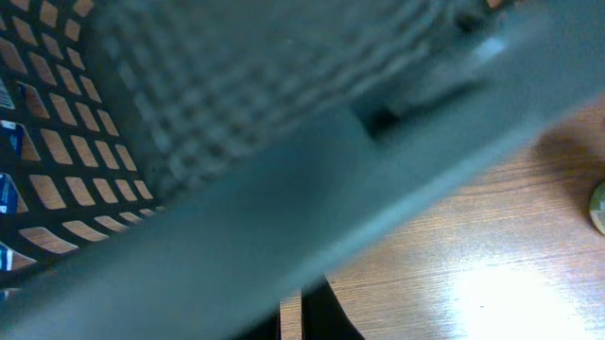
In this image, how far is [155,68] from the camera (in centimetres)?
29.5

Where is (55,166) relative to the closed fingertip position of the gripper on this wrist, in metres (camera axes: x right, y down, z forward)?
(-0.149, -0.036, 0.088)

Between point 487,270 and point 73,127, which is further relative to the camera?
point 487,270

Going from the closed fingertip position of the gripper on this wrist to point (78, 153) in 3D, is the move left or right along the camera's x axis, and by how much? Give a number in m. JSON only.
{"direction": "left", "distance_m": 0.153}

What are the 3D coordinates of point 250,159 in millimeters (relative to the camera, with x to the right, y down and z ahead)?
(-50, -11, 288)

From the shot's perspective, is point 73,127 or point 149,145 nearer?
point 73,127

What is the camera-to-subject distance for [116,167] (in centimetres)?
24.1

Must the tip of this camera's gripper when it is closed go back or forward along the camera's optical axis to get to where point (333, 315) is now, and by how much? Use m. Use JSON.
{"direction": "back", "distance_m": 0.030}

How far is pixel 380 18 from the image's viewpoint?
12.04 inches

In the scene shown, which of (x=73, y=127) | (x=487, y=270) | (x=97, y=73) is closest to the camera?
(x=73, y=127)

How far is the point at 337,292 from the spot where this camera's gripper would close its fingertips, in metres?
0.225

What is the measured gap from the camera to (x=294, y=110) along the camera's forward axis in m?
0.293

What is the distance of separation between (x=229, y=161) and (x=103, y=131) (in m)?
0.104

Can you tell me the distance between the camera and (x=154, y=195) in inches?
10.65

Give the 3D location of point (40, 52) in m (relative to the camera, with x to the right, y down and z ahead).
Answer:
(-0.193, -0.087, 0.223)

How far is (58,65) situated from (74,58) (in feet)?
0.105

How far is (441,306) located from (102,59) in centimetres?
40.5

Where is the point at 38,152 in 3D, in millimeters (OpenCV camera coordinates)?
(-156, -11, 178)

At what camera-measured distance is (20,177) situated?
15.9cm

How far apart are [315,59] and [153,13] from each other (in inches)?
6.56

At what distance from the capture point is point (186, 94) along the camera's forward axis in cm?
29.3

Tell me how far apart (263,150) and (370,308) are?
0.185 meters

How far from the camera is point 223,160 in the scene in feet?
0.941

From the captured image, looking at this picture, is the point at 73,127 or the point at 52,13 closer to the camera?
the point at 73,127

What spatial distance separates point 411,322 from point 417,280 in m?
0.041

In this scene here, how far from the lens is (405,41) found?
303 millimetres

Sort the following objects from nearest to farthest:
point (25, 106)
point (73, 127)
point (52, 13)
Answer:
point (25, 106) → point (73, 127) → point (52, 13)
